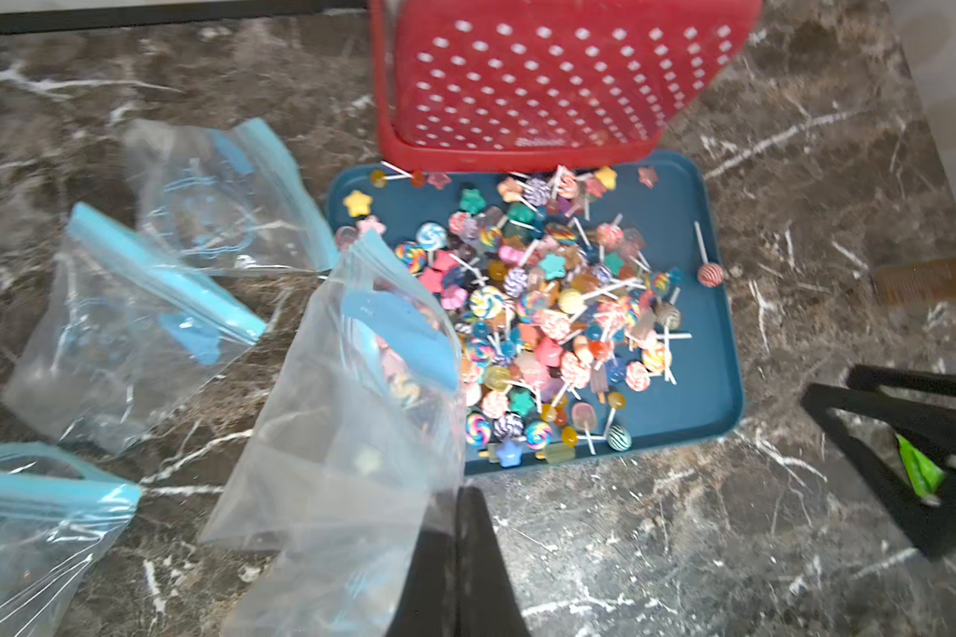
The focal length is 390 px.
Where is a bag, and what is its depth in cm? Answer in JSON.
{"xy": [141, 330], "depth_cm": 31.7}
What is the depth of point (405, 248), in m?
0.349
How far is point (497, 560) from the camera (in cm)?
7.2
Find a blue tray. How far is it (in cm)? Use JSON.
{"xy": [688, 412], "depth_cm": 37.2}
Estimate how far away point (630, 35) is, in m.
0.236
